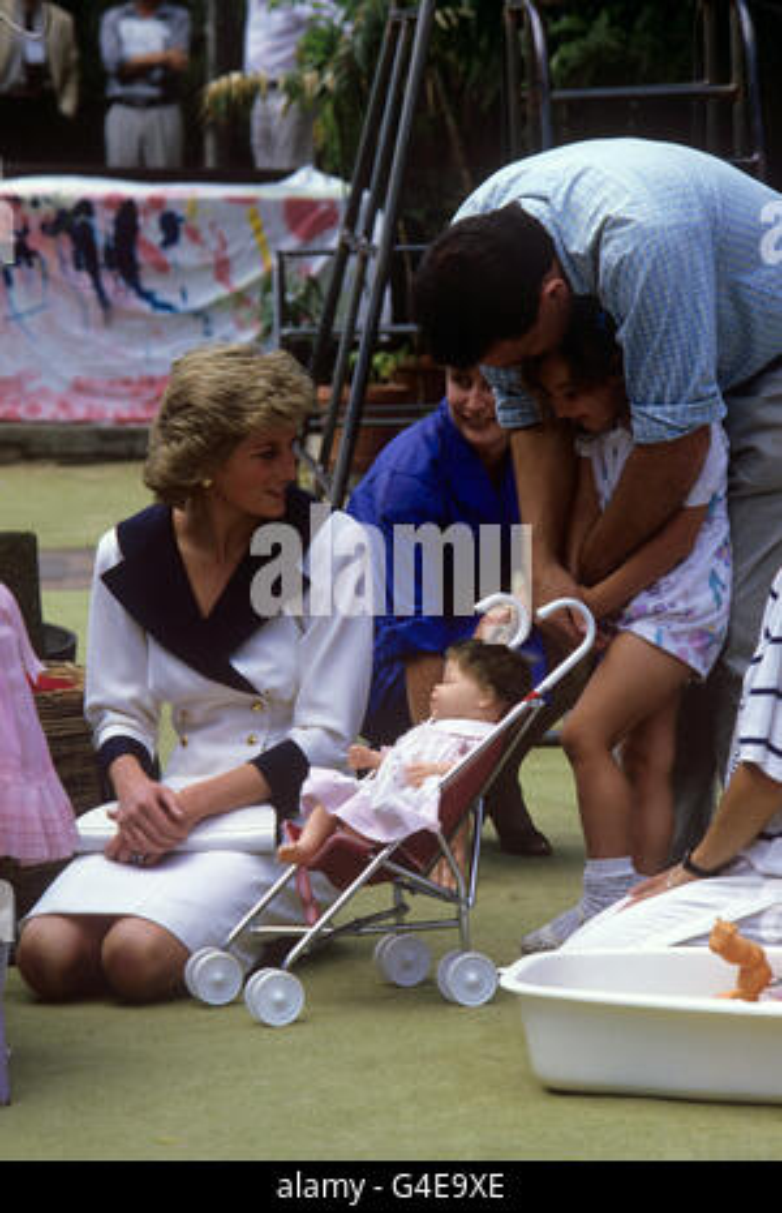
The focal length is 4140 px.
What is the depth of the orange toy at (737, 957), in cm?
580.5
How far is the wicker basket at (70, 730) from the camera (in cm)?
821.9
